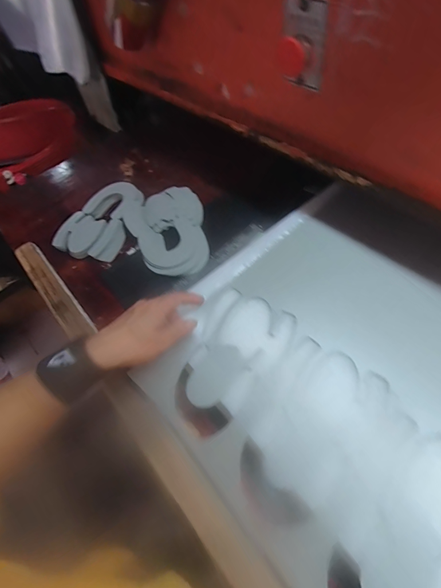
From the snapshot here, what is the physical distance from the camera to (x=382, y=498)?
292mm

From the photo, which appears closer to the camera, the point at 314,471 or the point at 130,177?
the point at 314,471

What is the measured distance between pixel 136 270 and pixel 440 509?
50.4 centimetres

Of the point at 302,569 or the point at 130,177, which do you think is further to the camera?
the point at 130,177

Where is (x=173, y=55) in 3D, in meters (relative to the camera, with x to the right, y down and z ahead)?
(-0.080, -0.406, 0.561)

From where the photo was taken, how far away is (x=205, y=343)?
0.403 metres

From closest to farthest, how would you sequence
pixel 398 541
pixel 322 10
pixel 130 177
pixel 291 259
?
pixel 398 541 < pixel 322 10 < pixel 291 259 < pixel 130 177

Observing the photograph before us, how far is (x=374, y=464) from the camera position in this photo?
0.306m

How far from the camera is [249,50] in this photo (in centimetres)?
45.5

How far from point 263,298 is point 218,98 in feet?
1.165

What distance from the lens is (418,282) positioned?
508 mm

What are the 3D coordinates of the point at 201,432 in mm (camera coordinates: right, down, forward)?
(-21, 149, 354)

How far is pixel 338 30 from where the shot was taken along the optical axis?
13.44 inches

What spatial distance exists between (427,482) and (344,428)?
7.8 cm

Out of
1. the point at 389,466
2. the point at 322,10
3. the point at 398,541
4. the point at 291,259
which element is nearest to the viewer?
the point at 398,541

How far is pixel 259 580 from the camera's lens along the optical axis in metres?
0.280

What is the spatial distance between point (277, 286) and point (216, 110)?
34.2cm

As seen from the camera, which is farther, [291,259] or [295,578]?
[291,259]

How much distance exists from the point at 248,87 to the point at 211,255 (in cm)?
25.7

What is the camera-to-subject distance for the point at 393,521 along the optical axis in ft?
0.925

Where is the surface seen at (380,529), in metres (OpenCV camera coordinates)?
(0.136, 0.200, 0.280)

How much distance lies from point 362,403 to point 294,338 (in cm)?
9.9

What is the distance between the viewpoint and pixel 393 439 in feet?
1.031
